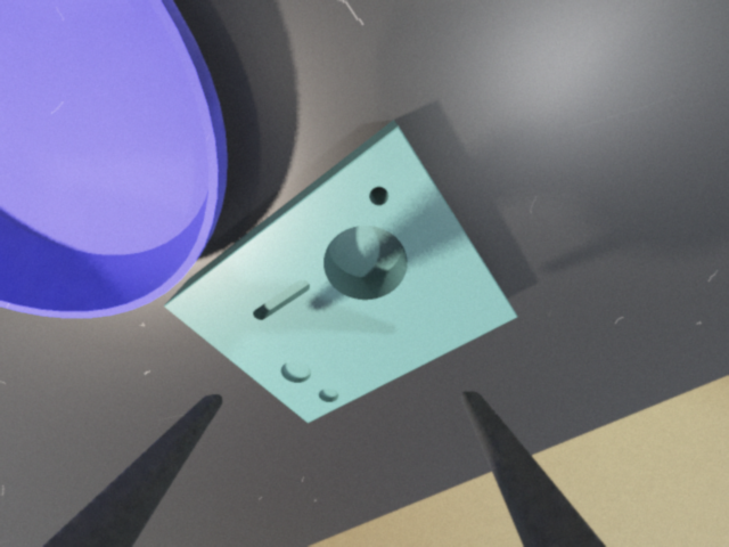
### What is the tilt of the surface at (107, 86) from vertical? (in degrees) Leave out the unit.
90

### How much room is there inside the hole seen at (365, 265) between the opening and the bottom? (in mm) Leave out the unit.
20

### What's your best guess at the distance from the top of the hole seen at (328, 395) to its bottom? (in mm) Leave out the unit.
4

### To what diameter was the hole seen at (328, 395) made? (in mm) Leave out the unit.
11

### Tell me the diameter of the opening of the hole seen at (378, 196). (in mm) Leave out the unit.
7

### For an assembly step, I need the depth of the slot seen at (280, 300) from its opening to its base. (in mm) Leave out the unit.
6

